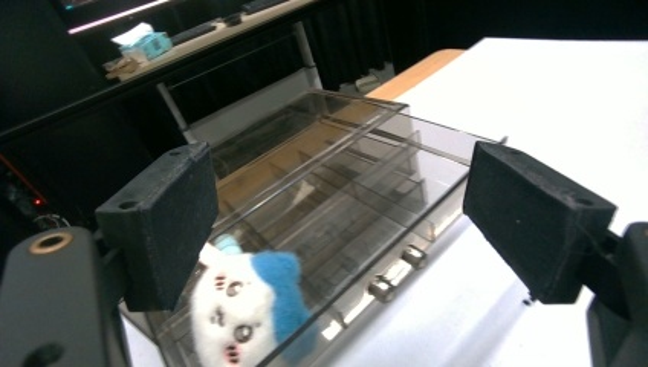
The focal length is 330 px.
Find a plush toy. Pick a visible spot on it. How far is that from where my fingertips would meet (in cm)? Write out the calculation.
Where the fingertips would meet: pixel (338, 169), depth ≈ 10.8 cm
Plush toy: pixel (248, 308), depth ≈ 15.3 cm
Forward = object depth − fingertip depth = 15.3 − 10.8 = 4.5 cm
Right of the fingertips ≈ -4.0 cm
Down from the fingertips ≈ 6.2 cm
Total distance = √(forward² + right² + down²) = √(4.5² + (-4.0)² + 6.2²) = 8.6 cm
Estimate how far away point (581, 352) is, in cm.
18.9
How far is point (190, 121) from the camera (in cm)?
155.5
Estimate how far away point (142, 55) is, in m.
1.051
